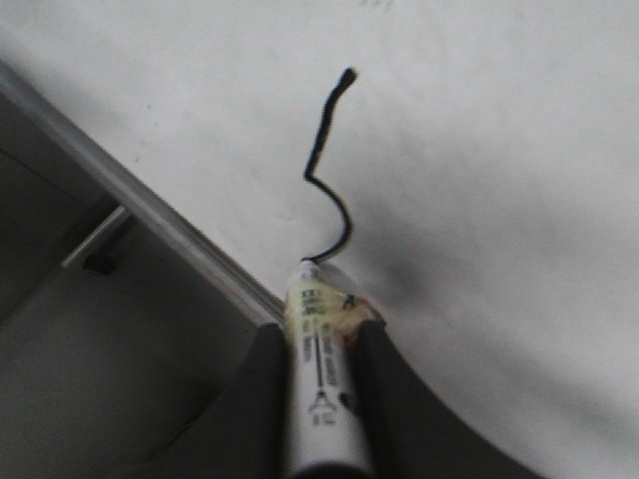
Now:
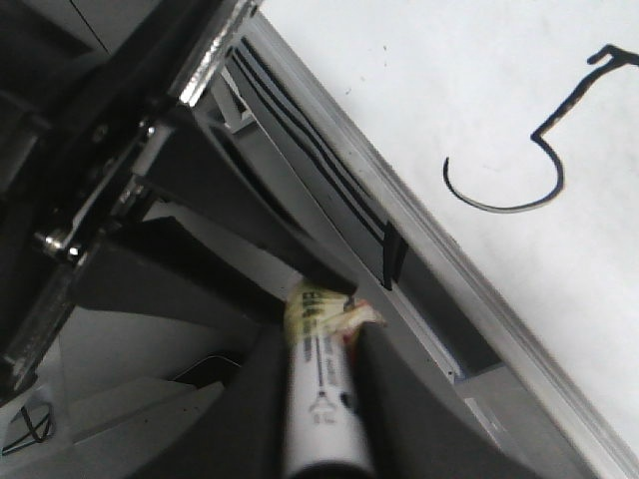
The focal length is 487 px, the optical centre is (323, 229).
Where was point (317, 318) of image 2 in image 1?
moved
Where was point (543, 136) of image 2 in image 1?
[314, 174]
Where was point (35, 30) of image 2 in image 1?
moved
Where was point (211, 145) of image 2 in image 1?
moved
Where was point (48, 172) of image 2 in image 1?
moved
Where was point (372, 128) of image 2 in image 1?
[170, 193]
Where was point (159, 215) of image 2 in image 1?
moved
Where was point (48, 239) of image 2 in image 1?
out of view
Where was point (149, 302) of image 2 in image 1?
moved
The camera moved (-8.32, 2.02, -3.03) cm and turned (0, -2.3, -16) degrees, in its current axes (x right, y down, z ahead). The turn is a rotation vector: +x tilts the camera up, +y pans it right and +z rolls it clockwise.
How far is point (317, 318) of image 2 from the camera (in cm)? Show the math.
Match in image 1: it moved, so can't triangulate
Depth: about 11.3 cm
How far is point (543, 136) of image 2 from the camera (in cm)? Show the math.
Match in image 1: (314, 174)
Lens distortion: small
Without the rotation = (314, 174) rotated by (0, 2.3, 16) degrees = (349, 176)
Parallax in x = 349 - 543 = -194 px
Pixels from centre = 349 - 323 = 26 px
Depth = (focal length * move right - pixels from centre * move ahead) / parallax = (487 * (-8.32) - 26 * (-3.03)) / (-194) = (-4051.84 - (-78.78)) / (-194) = -3973.06 / (-194) = 20.5 cm
